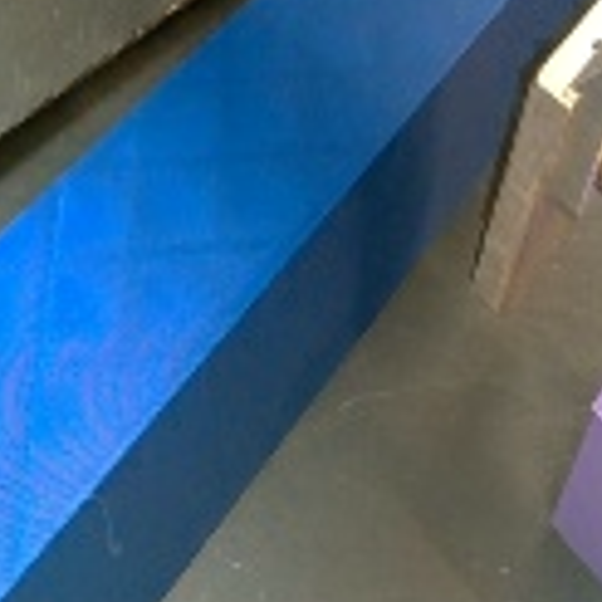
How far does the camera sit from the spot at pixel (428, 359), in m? about 0.149 metres
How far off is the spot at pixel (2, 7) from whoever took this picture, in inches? about 6.4 inches
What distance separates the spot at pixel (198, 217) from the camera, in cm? about 11.7 centimetres
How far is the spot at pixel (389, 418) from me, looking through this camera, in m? about 0.143 metres
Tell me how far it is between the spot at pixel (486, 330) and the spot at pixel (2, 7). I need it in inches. about 4.5 inches
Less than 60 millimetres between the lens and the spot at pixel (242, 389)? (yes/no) no
